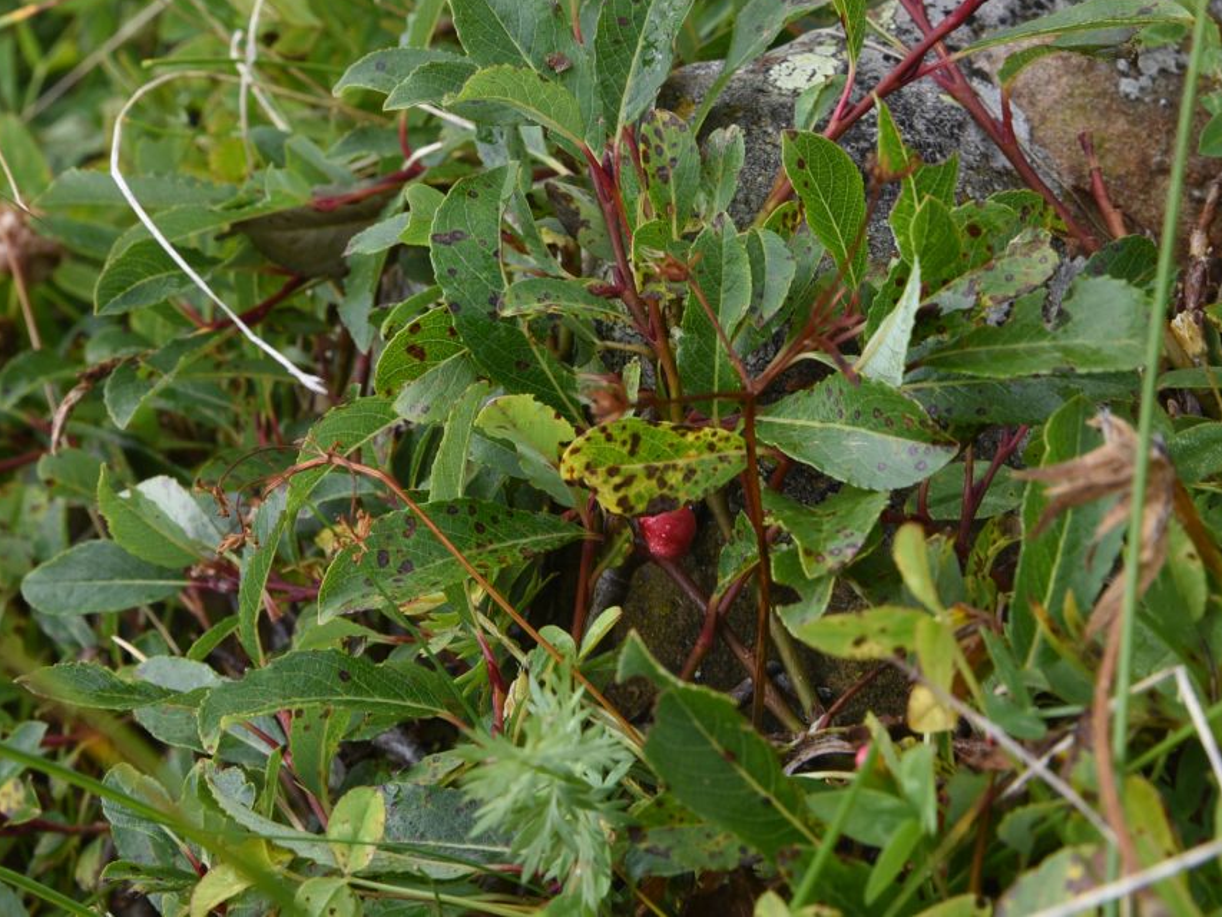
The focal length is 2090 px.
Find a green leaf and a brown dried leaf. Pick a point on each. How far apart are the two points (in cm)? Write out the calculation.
Green leaf: at (431, 559), depth ≈ 34.9 cm
Brown dried leaf: at (1115, 487), depth ≈ 28.5 cm
Offset in the image plane ≈ 10.6 cm
Depth offset = 34.9 - 28.5 = 6.4 cm
Straight-line distance = √(offset in the image plane² + depth offset²) = √(10.6² + 6.4²) = 12.4 cm
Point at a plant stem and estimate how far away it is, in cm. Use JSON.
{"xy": [1151, 367], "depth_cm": 29.2}
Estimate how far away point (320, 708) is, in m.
0.35
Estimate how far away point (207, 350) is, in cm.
44.6
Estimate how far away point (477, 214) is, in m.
0.36
